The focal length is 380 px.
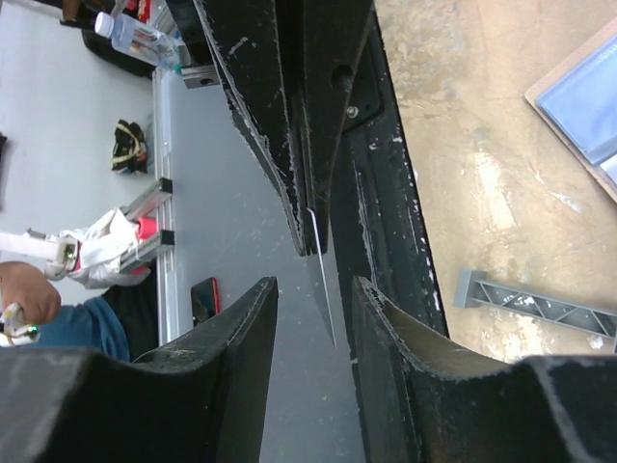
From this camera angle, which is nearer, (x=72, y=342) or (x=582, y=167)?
(x=582, y=167)

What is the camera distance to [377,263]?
39.3 centimetres

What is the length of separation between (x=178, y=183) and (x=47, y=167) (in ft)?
6.149

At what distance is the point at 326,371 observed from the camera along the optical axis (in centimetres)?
42.6

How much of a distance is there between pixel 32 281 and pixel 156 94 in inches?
19.42

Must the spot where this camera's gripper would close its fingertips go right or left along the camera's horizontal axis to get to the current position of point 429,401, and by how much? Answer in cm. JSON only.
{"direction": "right", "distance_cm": 1.7}

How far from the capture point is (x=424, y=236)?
0.362 meters

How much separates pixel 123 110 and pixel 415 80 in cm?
255.0

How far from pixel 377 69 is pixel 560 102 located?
0.649 ft

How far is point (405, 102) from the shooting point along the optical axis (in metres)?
0.393

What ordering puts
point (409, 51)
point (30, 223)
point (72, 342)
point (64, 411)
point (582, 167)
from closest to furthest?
point (64, 411) < point (582, 167) < point (409, 51) < point (72, 342) < point (30, 223)

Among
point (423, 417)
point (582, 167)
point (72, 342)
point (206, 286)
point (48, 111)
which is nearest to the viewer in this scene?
point (423, 417)

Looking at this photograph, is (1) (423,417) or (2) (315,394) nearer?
(1) (423,417)

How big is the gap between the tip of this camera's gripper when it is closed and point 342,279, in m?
0.275

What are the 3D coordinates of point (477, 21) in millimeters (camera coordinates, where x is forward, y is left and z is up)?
(344, -148, 198)

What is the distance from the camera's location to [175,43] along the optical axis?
64.7cm

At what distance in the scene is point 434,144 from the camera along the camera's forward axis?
14.39 inches

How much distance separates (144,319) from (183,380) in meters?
1.012

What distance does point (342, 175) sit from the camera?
0.436 m

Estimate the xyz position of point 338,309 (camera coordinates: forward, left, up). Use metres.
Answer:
(0.421, -0.025, -0.079)

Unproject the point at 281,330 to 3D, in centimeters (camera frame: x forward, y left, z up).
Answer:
(48.3, 4.3, -11.8)

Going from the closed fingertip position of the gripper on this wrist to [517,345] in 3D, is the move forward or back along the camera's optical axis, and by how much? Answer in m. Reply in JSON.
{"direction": "forward", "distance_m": 0.148}

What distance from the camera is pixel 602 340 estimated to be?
0.258m

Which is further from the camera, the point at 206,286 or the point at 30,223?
the point at 30,223

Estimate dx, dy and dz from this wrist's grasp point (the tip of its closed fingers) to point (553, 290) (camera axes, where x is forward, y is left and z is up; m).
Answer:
(0.133, -0.180, -0.022)

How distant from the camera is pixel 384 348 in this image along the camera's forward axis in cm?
7.7

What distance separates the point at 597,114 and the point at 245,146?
17.53 inches
